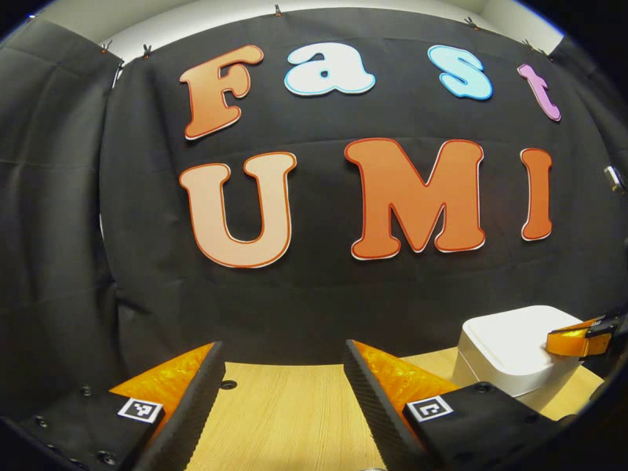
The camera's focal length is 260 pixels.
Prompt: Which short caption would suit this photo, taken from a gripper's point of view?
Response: Gripper facing colourful "Fast UMI" letters

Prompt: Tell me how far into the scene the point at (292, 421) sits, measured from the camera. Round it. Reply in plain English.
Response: That's 38 cm.

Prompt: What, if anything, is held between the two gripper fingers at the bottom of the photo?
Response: Nothing is held between them; the fingers are open and empty.

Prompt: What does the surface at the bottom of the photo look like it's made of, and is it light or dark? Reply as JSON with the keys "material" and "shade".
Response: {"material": "wood", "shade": "light"}

